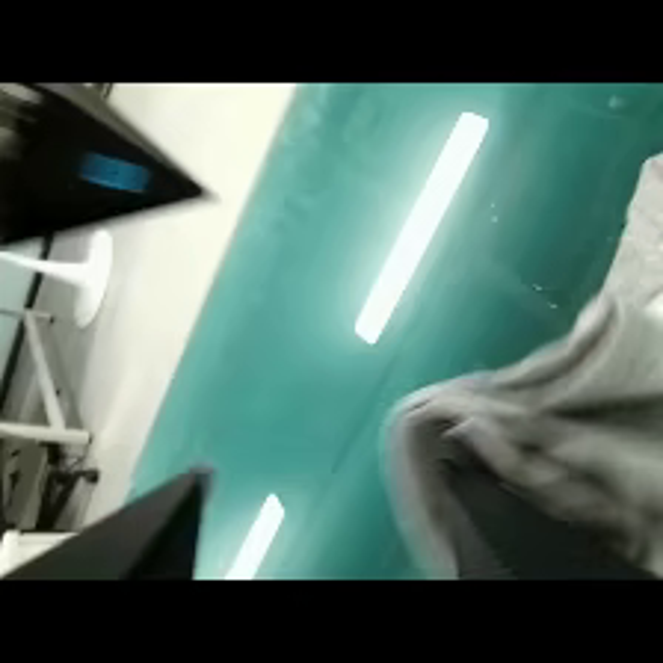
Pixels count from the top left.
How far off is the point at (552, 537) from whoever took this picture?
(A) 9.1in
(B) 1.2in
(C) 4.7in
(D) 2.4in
C

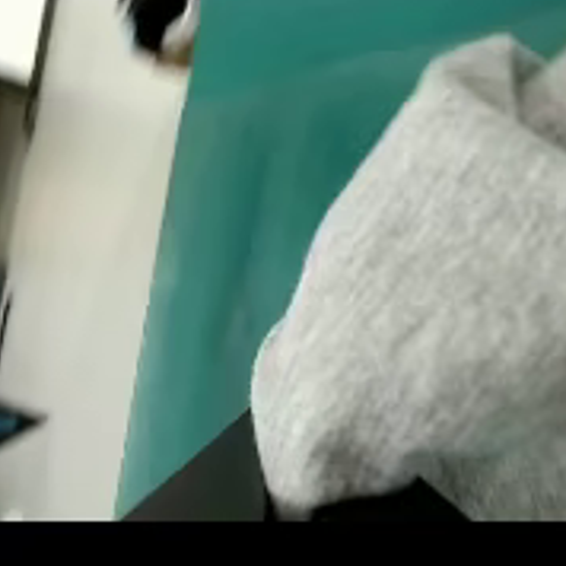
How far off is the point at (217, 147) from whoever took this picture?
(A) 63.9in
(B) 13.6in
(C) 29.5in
C

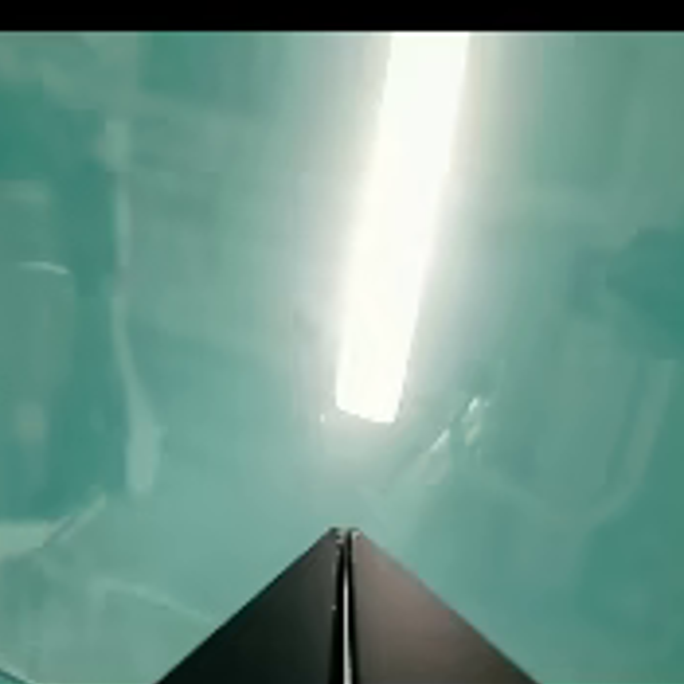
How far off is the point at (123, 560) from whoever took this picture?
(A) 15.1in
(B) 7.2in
A

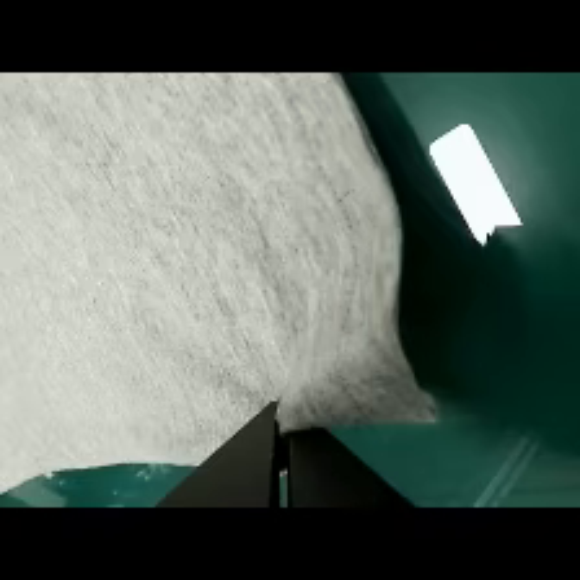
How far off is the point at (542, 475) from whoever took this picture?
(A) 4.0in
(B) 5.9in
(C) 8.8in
B

